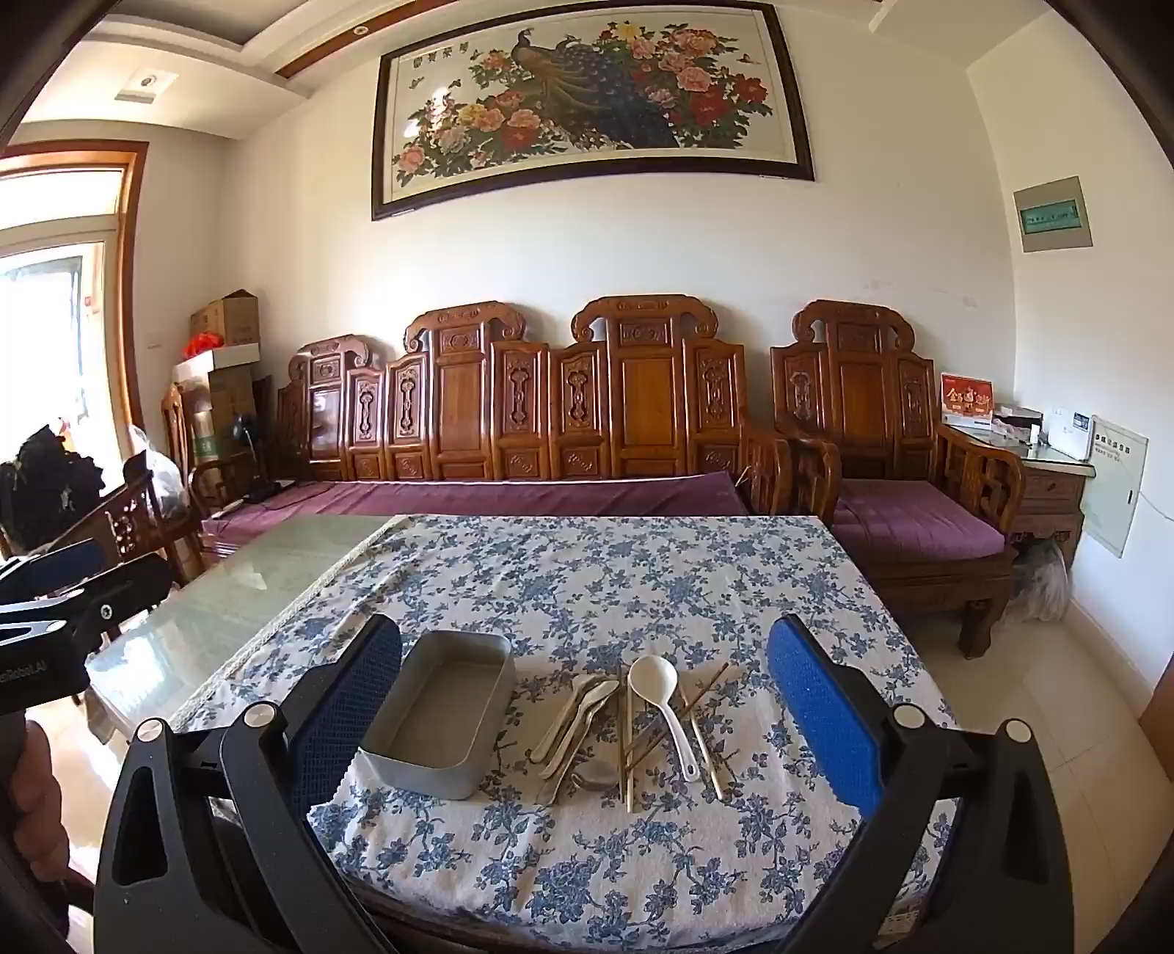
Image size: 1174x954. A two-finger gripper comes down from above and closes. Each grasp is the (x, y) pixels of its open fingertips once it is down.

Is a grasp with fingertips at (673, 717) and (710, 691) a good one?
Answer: No

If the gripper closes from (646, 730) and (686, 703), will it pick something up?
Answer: Yes

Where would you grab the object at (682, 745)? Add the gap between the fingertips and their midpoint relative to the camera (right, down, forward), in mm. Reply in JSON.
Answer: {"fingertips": [[643, 718], [686, 713]], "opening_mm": 47, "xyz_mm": [88, 239, 444]}

